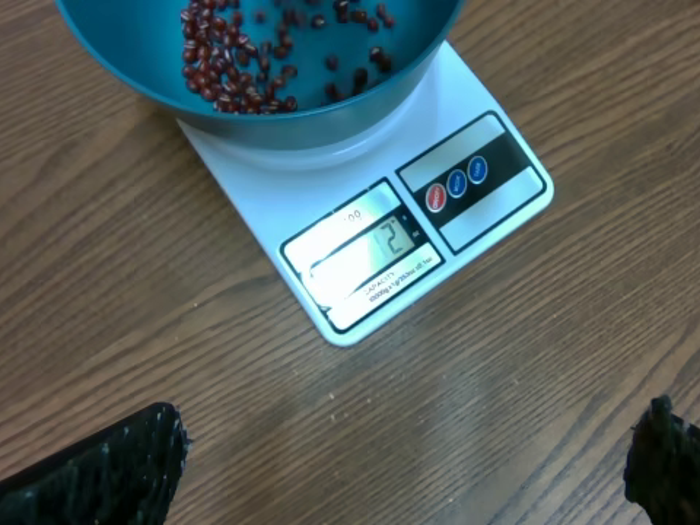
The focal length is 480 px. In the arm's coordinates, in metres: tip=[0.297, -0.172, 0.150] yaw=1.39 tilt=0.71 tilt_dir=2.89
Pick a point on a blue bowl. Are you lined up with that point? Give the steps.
Blue bowl: at (127, 29)
Going straight down, the gripper lands at: (394, 404)
Offset right in the image: about -0.123 m
Offset up in the image: about 0.160 m
Image right, in the arm's axes = (cos(yaw), sin(yaw)) = (cos(1.39), sin(1.39)) = (0.180, 0.984)
Image up, in the arm's axes = (-sin(yaw), cos(yaw)) = (-0.984, 0.180)
Move = offset right * image right + offset up * image up = -0.123 * (0.180, 0.984) + 0.160 * (-0.984, 0.180) = (-0.180, -0.092) m
Goal = tip + move = (0.297, -0.172) + (-0.180, -0.092) = (0.117, -0.264) m
Distance to move = sqrt((-0.180)^2 + (-0.092)^2) = 0.202 m
Lined up (within 0.02 m)? 0.202 >= 0.02, so no
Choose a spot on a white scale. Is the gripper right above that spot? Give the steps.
White scale: at (374, 210)
Going straight down, the gripper lands at: (394, 404)
Offset right in the image: about -0.013 m
Offset up in the image: about 0.098 m
Image right, in the arm's axes = (cos(yaw), sin(yaw)) = (cos(1.39), sin(1.39)) = (0.180, 0.984)
Image up, in the arm's axes = (-sin(yaw), cos(yaw)) = (-0.984, 0.180)
Move = offset right * image right + offset up * image up = -0.013 * (0.180, 0.984) + 0.098 * (-0.984, 0.180) = (-0.099, 0.005) m
Goal = tip + move = (0.297, -0.172) + (-0.099, 0.005) = (0.198, -0.167) m
Distance to move = sqrt((-0.099)^2 + 0.005^2) = 0.099 m
Lined up (within 0.02 m)? 0.099 >= 0.02, so no
